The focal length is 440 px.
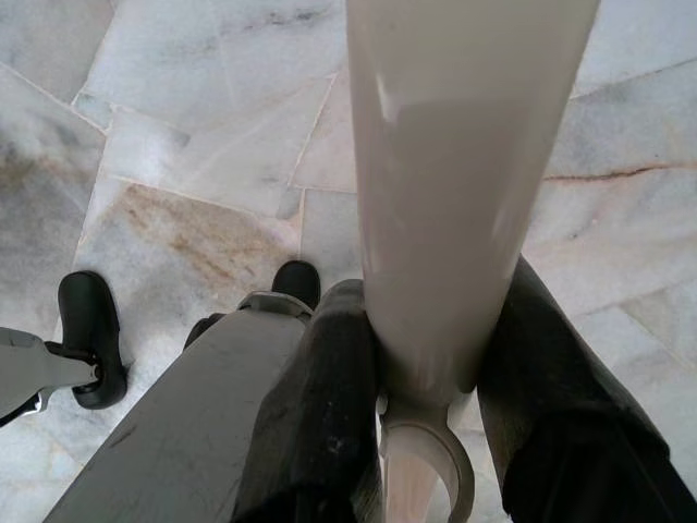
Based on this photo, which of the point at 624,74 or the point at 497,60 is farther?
the point at 624,74

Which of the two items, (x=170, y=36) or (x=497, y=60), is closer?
(x=497, y=60)

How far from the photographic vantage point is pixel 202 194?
0.637 metres

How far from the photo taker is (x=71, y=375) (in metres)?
0.560

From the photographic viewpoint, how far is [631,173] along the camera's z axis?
26.62 inches

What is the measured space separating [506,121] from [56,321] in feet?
2.460

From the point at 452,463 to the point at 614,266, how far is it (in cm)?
73.7

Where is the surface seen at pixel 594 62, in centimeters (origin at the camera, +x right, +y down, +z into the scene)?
(36.3, -28.5, 65.0)

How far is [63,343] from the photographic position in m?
0.612

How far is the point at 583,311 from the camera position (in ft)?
2.297

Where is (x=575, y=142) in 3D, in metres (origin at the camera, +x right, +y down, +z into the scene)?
(0.342, -0.171, 0.663)

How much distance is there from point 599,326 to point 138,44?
80.9 centimetres

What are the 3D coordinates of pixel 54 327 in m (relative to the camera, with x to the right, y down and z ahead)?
(-0.435, 0.106, 0.651)

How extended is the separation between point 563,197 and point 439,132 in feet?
2.232

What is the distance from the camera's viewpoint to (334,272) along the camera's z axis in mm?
666

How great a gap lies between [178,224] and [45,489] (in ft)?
1.508

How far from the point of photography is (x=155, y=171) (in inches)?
24.84

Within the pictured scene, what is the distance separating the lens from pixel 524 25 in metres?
0.060

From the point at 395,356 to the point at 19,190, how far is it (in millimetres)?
741

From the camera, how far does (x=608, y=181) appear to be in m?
0.675
